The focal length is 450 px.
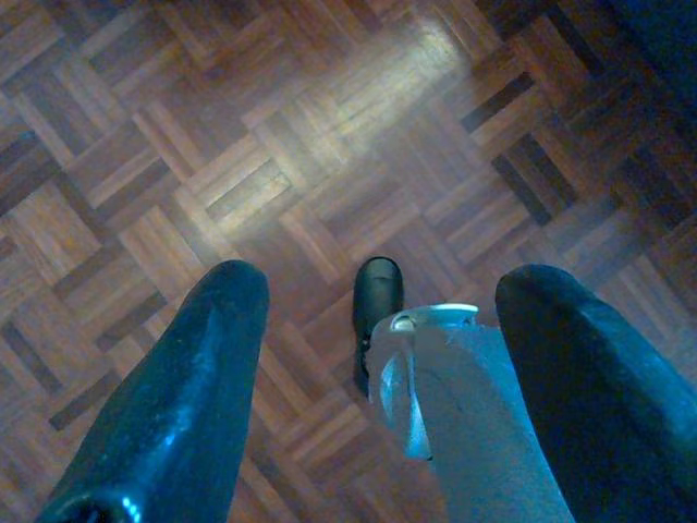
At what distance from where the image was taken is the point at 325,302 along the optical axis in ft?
2.138

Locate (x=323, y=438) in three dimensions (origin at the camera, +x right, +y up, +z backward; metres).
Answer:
(-0.034, -0.268, -0.655)

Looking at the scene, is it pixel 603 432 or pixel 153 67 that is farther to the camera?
pixel 153 67

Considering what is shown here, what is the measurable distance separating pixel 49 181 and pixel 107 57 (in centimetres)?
20.3

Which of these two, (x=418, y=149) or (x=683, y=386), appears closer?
(x=683, y=386)

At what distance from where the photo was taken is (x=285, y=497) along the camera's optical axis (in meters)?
0.656

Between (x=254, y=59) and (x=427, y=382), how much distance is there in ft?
1.885

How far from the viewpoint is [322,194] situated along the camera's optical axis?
2.120 feet

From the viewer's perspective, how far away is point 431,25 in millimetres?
644

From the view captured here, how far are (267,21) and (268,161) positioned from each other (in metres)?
0.208

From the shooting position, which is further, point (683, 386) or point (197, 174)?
point (197, 174)

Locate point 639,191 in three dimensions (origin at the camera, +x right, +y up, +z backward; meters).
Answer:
(0.440, 0.102, -0.647)

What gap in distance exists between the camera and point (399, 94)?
64.7 cm

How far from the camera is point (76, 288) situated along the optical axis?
652 millimetres

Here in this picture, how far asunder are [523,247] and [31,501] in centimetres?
82.3

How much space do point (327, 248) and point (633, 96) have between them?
0.510m

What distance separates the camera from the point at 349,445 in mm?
654

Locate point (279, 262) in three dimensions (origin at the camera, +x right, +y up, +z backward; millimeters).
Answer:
(-99, -4, -649)

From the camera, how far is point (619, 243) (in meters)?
0.647

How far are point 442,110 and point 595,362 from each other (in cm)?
63.7

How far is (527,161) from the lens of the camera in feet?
2.120
